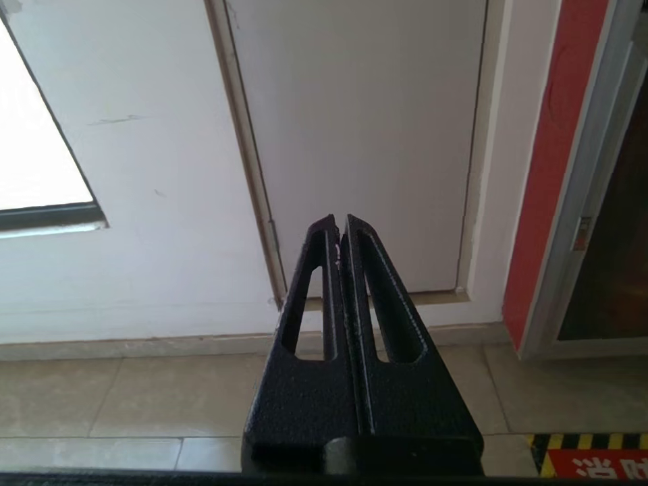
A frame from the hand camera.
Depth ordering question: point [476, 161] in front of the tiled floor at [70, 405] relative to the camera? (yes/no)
yes
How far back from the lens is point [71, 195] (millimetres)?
1205
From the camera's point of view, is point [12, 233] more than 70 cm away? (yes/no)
yes
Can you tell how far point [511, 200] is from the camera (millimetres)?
1092
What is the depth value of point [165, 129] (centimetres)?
99.2
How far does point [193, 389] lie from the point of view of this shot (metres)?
1.381
